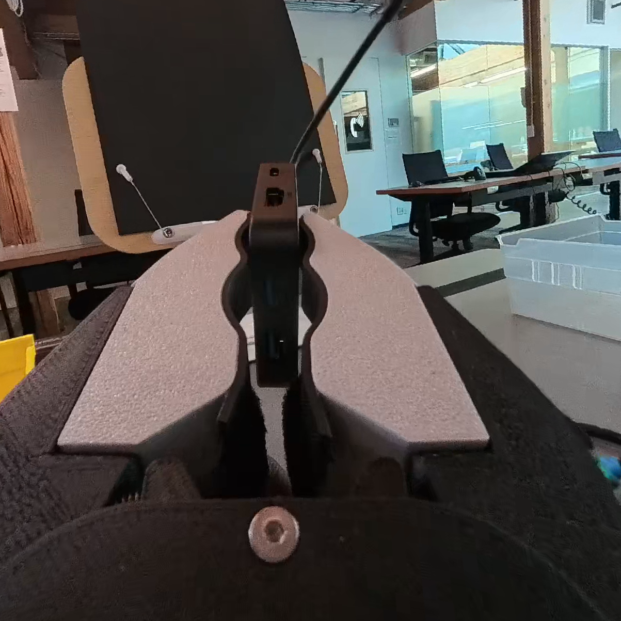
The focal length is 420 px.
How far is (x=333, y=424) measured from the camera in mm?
74

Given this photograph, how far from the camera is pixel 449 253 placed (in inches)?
130.32

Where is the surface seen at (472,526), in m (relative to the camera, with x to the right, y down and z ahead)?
(0.019, 0.025, 0.056)

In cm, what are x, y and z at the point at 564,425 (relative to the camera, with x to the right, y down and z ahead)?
(3.9, 1.7, 7.2)

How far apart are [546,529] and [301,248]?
0.081m

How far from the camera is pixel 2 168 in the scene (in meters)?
2.088

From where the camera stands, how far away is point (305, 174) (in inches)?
21.19

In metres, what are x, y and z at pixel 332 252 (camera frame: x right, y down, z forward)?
(0.005, -0.016, 0.105)

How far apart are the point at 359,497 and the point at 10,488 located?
0.048 meters

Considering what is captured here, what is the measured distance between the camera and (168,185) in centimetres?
45.0

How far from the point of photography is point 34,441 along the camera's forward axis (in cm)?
6.4

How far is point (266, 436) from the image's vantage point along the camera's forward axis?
0.354m

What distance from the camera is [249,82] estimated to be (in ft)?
1.654

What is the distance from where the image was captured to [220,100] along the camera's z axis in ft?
1.588
